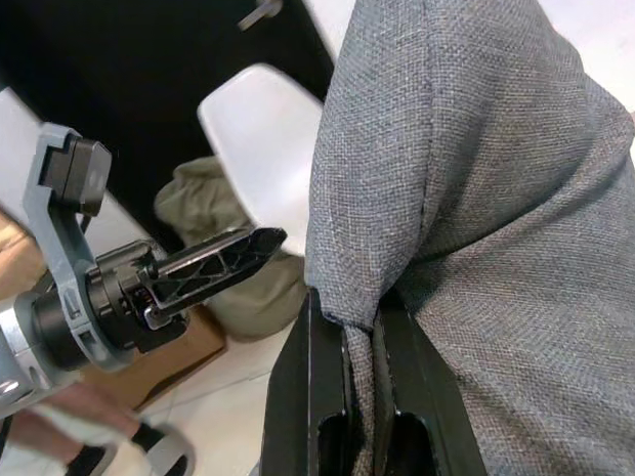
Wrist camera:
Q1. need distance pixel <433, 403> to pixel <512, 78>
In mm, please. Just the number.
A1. 70

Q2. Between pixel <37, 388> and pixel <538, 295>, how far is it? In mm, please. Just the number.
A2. 241

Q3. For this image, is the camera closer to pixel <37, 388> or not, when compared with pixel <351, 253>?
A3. no

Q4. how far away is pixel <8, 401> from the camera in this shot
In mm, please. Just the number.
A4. 216

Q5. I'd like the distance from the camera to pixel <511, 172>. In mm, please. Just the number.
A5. 101

